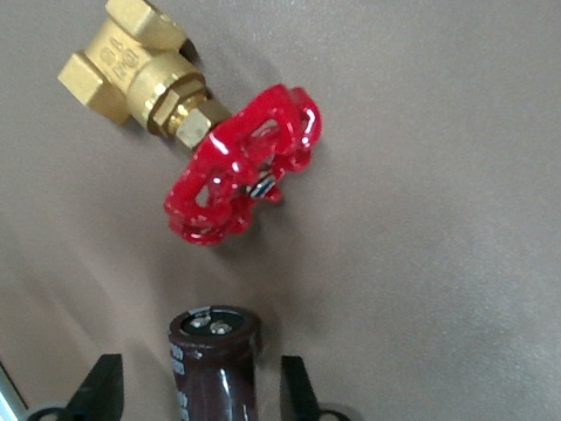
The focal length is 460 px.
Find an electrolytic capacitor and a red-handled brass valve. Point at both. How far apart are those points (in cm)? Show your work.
Electrolytic capacitor: at (214, 394), depth ~ 13.8 cm
Red-handled brass valve: at (243, 164), depth ~ 10.5 cm
Difference across the image ~ 6.6 cm
Depth difference = 13.8 - 10.5 = 3.3 cm
Distance = sqrt(difference across the image**2 + depth difference**2) = sqrt(6.6**2 + 3.3**2) = 7.4 cm
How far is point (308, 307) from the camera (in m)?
0.161
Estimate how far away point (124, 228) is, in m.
0.165
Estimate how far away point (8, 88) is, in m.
0.160
